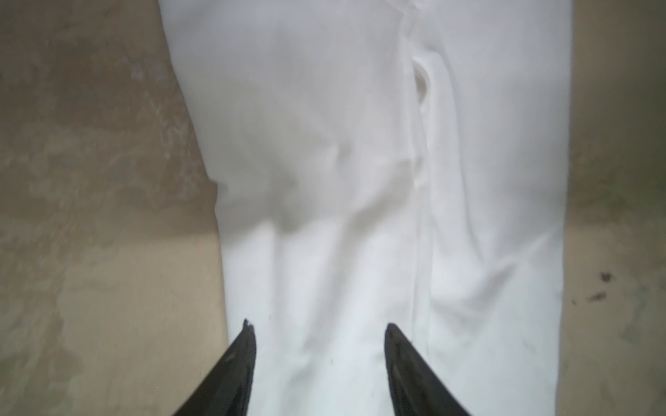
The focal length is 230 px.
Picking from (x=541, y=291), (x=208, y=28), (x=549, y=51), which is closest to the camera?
(x=208, y=28)

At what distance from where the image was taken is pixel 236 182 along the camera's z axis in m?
0.135

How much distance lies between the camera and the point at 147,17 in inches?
4.70

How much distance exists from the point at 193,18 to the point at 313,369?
8.13 inches

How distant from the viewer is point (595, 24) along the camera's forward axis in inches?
6.84

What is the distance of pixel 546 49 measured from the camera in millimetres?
166

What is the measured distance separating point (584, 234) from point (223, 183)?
28.5cm

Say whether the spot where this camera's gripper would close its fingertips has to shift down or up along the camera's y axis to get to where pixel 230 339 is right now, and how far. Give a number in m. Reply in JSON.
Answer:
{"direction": "down", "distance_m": 0.029}

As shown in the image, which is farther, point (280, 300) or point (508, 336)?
point (508, 336)

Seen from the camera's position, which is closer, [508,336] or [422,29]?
[422,29]

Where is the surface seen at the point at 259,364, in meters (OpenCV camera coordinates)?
(-0.040, 0.097, 0.148)

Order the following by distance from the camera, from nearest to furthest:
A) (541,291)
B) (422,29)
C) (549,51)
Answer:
(422,29) < (549,51) < (541,291)

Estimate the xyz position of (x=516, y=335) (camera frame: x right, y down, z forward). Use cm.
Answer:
(15.8, 10.2, 18.9)

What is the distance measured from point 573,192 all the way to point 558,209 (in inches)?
0.76

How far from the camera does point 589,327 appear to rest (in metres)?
0.208

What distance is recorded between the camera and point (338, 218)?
14.7cm

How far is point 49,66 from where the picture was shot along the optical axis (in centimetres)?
11.4

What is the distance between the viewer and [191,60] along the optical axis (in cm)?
12.4

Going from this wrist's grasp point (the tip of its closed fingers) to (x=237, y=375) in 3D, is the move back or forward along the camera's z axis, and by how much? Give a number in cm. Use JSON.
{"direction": "back", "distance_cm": 2.2}

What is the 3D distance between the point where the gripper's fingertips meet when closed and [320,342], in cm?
6.9

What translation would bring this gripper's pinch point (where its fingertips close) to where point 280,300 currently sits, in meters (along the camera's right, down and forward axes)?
(-0.025, 0.007, 0.052)

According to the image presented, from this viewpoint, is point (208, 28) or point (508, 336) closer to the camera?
point (208, 28)

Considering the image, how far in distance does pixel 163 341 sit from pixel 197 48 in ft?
0.515

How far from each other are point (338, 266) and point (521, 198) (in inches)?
5.80

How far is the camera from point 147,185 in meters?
0.128

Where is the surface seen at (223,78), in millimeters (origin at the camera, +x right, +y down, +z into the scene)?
(-53, -63, 128)

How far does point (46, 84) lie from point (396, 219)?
20.0cm
